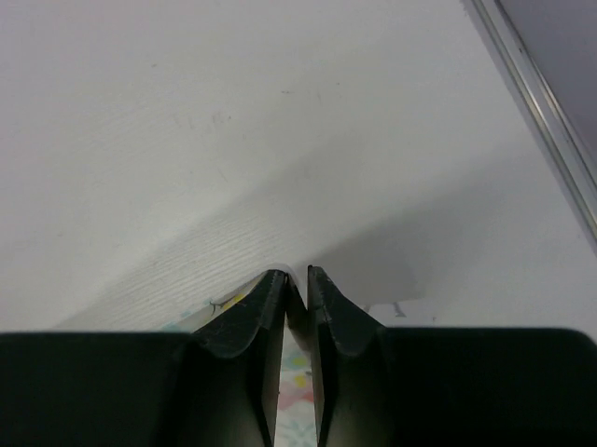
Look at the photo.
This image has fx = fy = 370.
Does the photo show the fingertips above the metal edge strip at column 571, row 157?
No.
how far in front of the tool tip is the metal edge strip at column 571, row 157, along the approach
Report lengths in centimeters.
About 17.2 cm.
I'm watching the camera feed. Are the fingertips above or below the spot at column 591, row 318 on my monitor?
Above.
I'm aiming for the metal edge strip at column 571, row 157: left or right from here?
Right.
